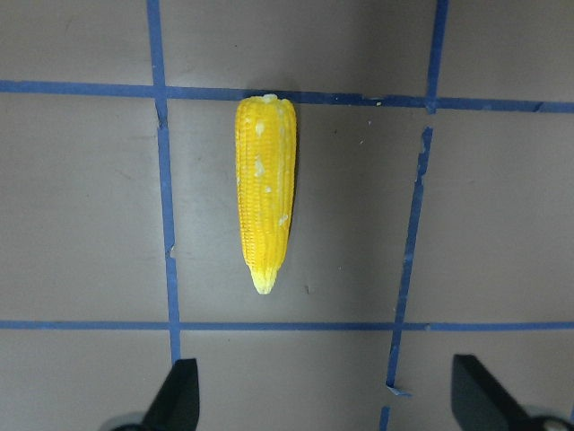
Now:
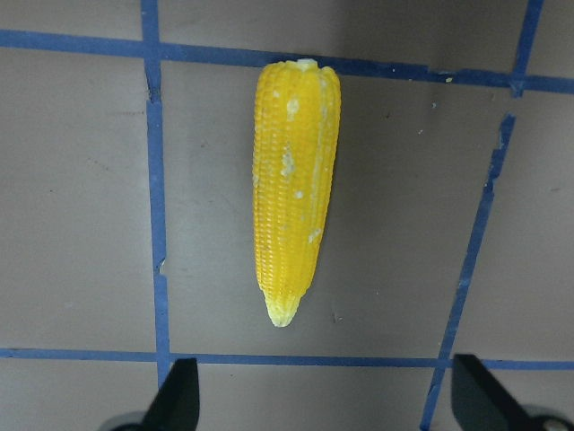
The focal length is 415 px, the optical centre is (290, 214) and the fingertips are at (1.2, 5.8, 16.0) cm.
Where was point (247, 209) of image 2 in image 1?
[234, 204]
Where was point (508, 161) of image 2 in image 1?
[431, 161]
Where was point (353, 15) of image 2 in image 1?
[305, 58]
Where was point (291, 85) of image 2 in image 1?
[258, 113]
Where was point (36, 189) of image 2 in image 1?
[76, 195]
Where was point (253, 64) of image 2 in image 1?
[234, 98]
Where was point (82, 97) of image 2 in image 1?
[111, 127]
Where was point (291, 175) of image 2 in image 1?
[262, 176]
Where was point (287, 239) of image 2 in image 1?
[262, 223]
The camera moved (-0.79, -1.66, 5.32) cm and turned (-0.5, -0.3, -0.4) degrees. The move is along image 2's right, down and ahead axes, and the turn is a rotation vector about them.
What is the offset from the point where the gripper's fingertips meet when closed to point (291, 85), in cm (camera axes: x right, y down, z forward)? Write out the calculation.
Same point in image 1: (258, 113)
Lens distortion: too large to triangulate
Depth ≈ 22.9 cm
Right of the camera = (x - centre x) * depth / focal length = (291 - 290) * 22.9 / 415 = 0.1 cm
Down from the camera = (y - centre y) * depth / focal length = (85 - 214) * 22.9 / 415 = -7.1 cm
From the fingertips = (right, down, depth) - fingertips = (0.1, -7.1, 22.9) - (1.2, 5.8, 16.0) = (-1.1, -12.9, 6.9) cm
Between the fingers? no
